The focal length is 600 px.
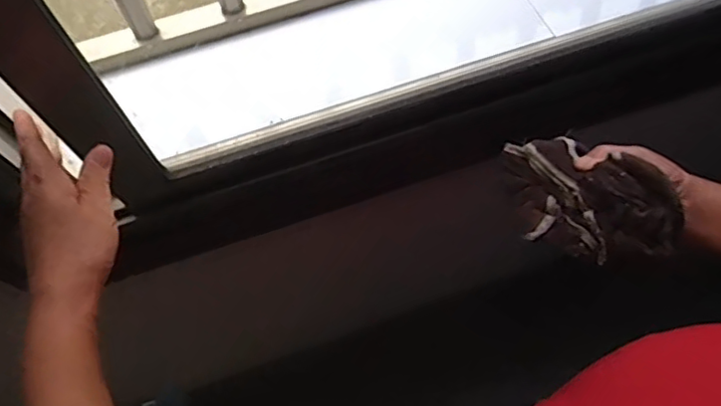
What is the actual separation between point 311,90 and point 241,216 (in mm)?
216

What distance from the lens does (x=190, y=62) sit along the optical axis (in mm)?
757

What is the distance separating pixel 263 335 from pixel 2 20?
972mm

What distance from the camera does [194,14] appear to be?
2.440ft

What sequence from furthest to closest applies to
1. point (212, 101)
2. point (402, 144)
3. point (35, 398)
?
1. point (212, 101)
2. point (402, 144)
3. point (35, 398)

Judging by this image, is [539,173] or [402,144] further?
[402,144]

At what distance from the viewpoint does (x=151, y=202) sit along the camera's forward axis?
61.5 centimetres

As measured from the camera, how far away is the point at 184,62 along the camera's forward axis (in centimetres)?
75.5

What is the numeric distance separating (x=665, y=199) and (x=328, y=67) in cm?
45.8

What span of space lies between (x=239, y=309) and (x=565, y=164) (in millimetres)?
829

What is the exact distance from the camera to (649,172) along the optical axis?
51.8 centimetres

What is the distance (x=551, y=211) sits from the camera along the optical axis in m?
0.554

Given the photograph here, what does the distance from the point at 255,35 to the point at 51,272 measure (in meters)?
0.460

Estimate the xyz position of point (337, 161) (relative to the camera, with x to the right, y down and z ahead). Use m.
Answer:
(-0.026, -0.045, 0.659)

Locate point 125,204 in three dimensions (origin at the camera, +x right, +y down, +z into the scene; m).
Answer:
(-0.234, 0.001, 0.601)

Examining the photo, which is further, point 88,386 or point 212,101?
point 212,101

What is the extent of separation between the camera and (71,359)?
0.366m

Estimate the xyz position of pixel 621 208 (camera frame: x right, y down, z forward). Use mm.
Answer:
(227, 5, 522)

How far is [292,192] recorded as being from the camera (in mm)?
669

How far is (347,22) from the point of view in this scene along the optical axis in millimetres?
789

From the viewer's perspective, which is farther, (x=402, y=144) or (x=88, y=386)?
(x=402, y=144)

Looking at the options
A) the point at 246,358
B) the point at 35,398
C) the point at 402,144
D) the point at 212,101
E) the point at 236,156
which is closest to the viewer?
the point at 35,398

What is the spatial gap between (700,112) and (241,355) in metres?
1.161
